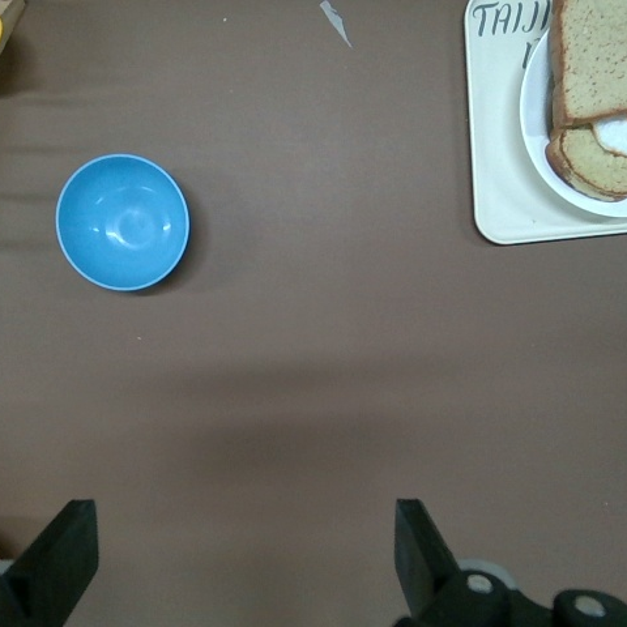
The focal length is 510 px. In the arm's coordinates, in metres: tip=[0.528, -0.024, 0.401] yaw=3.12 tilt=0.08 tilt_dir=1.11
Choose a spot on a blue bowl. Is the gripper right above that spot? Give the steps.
Blue bowl: pixel (123, 212)
Going straight down, the gripper lands at: (282, 317)
Error right in the picture ≈ -0.170 m
Error up in the picture ≈ 0.118 m
Picture right, in the arm's axes = (cos(yaw), sin(yaw)) = (cos(3.12), sin(3.12)) = (-1.000, 0.022)
Picture up, in the arm's axes = (-sin(yaw), cos(yaw)) = (-0.022, -1.000)
Move = error right × picture right + error up × picture up = -0.170 × (-1.000, 0.022) + 0.118 × (-0.022, -1.000) = (0.167, -0.122) m
Target = tip + move = (0.528, -0.024) + (0.167, -0.122) = (0.695, -0.146) m
Distance to move = √(0.167² + (-0.122)²) = 0.207 m
Lined up (within 0.02 m)? 0.207 ≥ 0.02, so no
